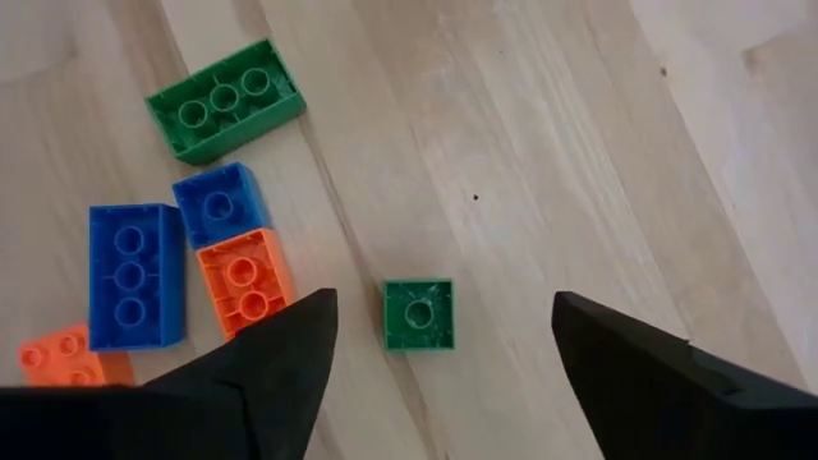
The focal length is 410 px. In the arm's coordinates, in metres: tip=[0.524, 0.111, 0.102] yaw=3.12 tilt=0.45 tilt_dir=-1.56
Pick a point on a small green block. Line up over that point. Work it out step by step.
Small green block: pixel (418, 314)
Spot straight below the gripper: (436, 288)
Error right in the image ≈ -0.009 m
Error up in the image ≈ -0.012 m
Image right, in the arm's axes = (cos(yaw), sin(yaw)) = (cos(3.12), sin(3.12)) = (-1.000, 0.022)
Image up, in the arm's axes = (-sin(yaw), cos(yaw)) = (-0.022, -1.000)
Move = error right · image right + error up · image up = -0.009 · (-1.000, 0.022) + (-0.012) · (-0.022, -1.000) = (0.009, 0.012) m
Goal = tip + move = (0.524, 0.111) + (0.009, 0.012) = (0.533, 0.123) m
Distance to move = √(0.009² + 0.012²) = 0.015 m
Already lined up (within 0.02 m)? 0.015 < 0.02, so yes
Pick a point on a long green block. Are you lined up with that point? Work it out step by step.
Long green block: pixel (226, 100)
Spot straight below the gripper: (436, 288)
Error right in the image ≈ -0.101 m
Error up in the image ≈ 0.090 m
Image right, in the arm's axes = (cos(yaw), sin(yaw)) = (cos(3.12), sin(3.12)) = (-1.000, 0.022)
Image up, in the arm's axes = (-sin(yaw), cos(yaw)) = (-0.022, -1.000)
Move = error right · image right + error up · image up = -0.101 · (-1.000, 0.022) + 0.090 · (-0.022, -1.000) = (0.099, -0.092) m
Goal = tip + move = (0.524, 0.111) + (0.099, -0.092) = (0.623, 0.019) m
Distance to move = √(0.099² + (-0.092)²) = 0.135 m
Lined up (within 0.02 m)? 0.135 ≥ 0.02, so no
